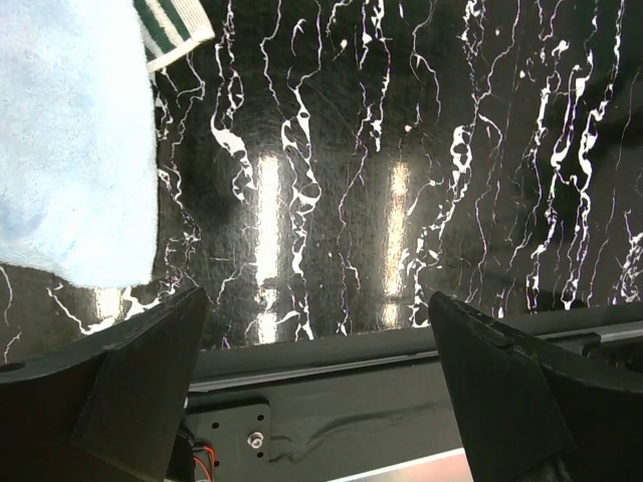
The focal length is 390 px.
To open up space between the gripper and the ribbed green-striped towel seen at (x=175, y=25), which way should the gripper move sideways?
right
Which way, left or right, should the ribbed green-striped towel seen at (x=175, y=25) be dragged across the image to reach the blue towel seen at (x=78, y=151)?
left
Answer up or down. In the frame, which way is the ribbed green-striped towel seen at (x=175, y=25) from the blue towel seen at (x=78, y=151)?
up
